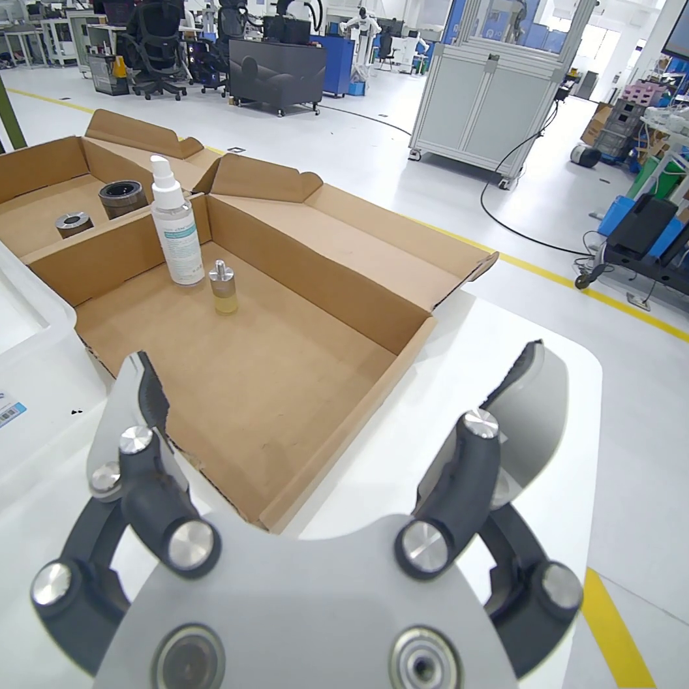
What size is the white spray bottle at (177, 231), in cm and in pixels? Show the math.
Real size ≈ 14.1 cm
Opposite edges: (157, 155), (191, 285)
Apparent size = √((191 − 157)² + (285 − 155)²) = 134 px
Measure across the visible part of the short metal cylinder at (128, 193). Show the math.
Real size ≈ 5.2 cm
Opposite edges: (102, 204), (143, 188)
Apparent size = √((143 − 102)² + (204 − 188)²) = 44 px
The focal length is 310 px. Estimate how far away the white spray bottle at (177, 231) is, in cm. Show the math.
Depth = focal length × real size / apparent size = 310 × 14.1 / 134 = 32.6 cm
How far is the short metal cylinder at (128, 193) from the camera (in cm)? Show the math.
Depth = focal length × real size / apparent size = 310 × 5.2 / 44 = 36.6 cm
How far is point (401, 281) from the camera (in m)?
0.342
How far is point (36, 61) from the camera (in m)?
4.474
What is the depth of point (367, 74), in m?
4.997
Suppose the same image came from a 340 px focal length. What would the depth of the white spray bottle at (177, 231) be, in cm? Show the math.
Depth = focal length × real size / apparent size = 340 × 14.1 / 134 = 35.8 cm
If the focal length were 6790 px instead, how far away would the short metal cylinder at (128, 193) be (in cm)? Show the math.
Depth = focal length × real size / apparent size = 6790 × 5.2 / 44 = 802.5 cm
